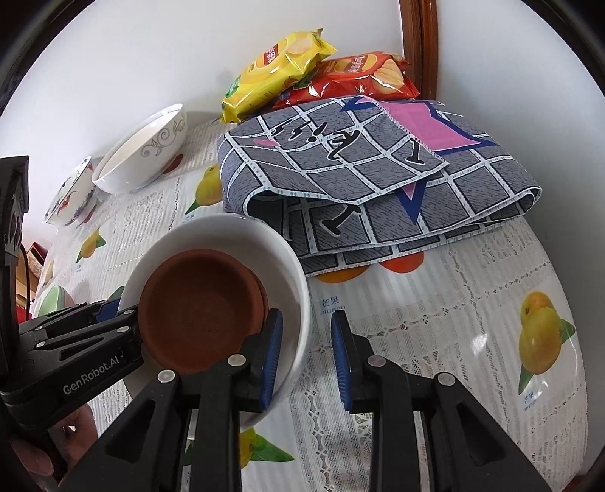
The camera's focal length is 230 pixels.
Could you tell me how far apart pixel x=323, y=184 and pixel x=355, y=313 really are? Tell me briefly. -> Straight-line distance, pixel x=323, y=184 to pixel x=355, y=313: 8.8 centimeters.
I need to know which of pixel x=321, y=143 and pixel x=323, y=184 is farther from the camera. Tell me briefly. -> Of pixel x=321, y=143 and pixel x=323, y=184, the one with the larger depth is pixel x=321, y=143.
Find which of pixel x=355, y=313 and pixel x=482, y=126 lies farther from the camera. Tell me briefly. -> Comparing how far pixel x=355, y=313 and pixel x=482, y=126 are from the camera, the farther is pixel x=482, y=126.
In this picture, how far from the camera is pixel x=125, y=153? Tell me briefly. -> In this image, the depth of pixel x=125, y=153 is roughly 31.1 centimeters.
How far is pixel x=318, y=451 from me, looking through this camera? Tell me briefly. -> The camera is separated from pixel x=318, y=451 by 10.4 centimeters.
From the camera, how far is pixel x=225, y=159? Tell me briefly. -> The depth of pixel x=225, y=159 is 16.3 centimeters.
